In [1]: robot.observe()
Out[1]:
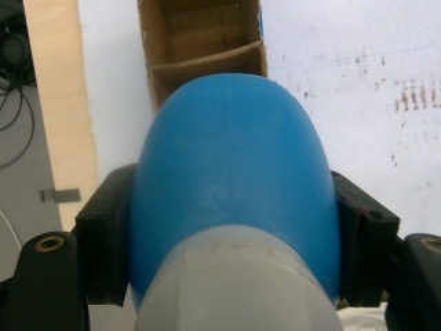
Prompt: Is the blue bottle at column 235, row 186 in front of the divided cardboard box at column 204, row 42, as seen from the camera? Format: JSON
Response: {"estimate": true}

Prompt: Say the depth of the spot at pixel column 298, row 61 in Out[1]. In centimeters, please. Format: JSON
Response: {"estimate_cm": 40.1}

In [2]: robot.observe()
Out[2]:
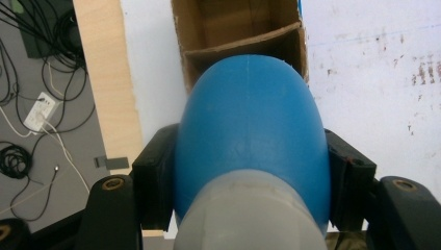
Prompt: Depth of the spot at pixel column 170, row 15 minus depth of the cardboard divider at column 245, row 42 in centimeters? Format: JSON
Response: {"estimate_cm": 16.8}

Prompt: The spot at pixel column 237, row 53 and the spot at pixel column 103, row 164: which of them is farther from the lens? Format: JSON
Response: {"estimate": "spot at pixel column 103, row 164"}

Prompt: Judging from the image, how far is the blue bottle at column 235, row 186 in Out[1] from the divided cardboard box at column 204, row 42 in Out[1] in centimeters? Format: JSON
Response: {"estimate_cm": 36.9}

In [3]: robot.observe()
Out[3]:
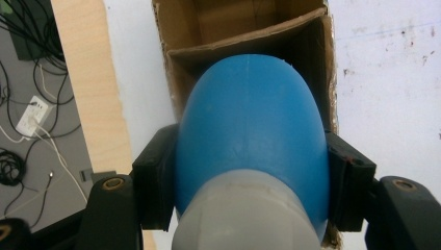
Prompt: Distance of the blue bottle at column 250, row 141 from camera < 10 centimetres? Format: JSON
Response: {"estimate": true}

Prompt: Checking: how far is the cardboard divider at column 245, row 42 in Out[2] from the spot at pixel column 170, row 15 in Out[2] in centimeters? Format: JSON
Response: {"estimate_cm": 22.0}

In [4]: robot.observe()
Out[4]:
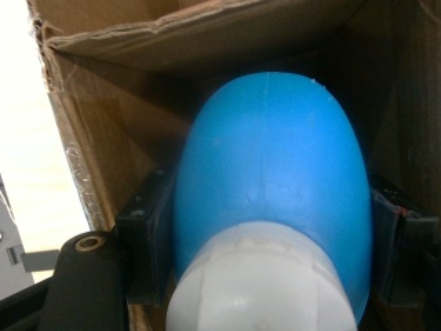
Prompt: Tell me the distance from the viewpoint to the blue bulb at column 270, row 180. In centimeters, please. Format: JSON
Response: {"estimate_cm": 7.2}

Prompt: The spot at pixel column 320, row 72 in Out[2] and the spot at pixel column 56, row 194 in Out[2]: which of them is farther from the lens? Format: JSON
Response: {"estimate": "spot at pixel column 56, row 194 in Out[2]"}

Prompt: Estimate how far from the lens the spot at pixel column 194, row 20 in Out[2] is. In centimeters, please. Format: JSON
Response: {"estimate_cm": 26.1}

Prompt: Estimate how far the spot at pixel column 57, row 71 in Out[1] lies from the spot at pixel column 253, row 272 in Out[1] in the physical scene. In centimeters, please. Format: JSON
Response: {"estimate_cm": 48.3}

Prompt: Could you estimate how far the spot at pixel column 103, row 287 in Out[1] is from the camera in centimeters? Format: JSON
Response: {"estimate_cm": 7.2}

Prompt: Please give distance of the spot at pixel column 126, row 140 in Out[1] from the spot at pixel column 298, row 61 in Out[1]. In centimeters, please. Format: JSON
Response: {"estimate_cm": 26.0}

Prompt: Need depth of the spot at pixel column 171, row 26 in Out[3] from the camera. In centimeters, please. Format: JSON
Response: {"estimate_cm": 15.8}

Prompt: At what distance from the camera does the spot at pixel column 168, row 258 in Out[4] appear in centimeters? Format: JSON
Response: {"estimate_cm": 8.1}

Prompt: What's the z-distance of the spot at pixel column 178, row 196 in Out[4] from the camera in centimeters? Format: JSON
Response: {"estimate_cm": 8.3}

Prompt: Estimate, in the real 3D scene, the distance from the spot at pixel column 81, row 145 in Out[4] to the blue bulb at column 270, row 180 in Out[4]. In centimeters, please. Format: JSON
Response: {"estimate_cm": 5.3}

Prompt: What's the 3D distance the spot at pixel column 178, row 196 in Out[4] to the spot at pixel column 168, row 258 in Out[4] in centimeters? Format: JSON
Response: {"estimate_cm": 1.7}

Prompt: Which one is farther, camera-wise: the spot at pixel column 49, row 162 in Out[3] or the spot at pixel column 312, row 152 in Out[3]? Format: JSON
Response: {"estimate": "spot at pixel column 49, row 162 in Out[3]"}

